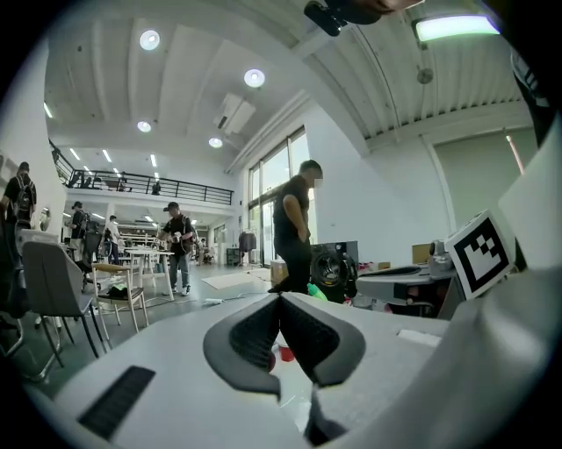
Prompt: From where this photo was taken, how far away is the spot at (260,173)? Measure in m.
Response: about 4.99 m

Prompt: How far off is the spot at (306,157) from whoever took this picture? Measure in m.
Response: about 3.43 m

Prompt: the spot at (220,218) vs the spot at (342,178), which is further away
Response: the spot at (220,218)

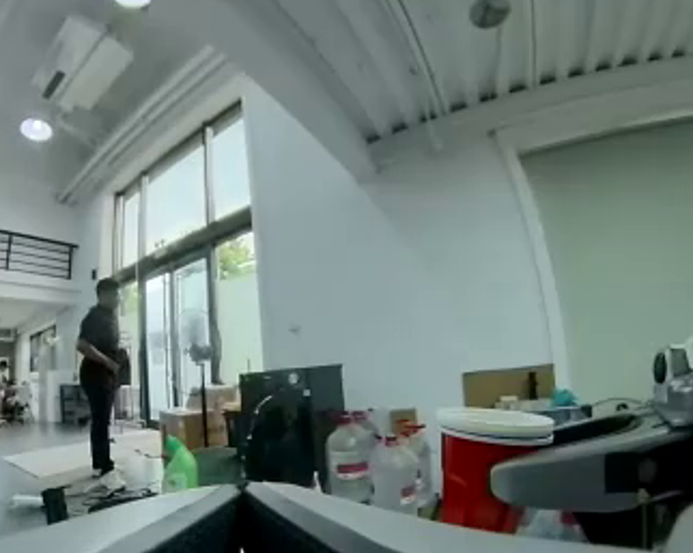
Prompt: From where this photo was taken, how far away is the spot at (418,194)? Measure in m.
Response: about 2.64 m

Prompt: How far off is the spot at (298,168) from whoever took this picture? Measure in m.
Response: about 3.12 m

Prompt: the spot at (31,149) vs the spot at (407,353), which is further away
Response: the spot at (31,149)

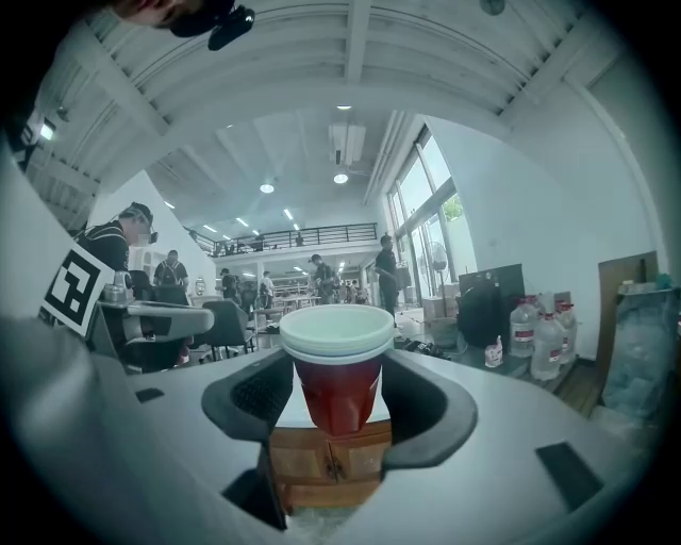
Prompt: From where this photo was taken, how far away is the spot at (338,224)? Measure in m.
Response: about 6.72 m

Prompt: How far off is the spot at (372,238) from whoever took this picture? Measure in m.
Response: about 6.64 m

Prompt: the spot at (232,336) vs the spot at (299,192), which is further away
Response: the spot at (299,192)

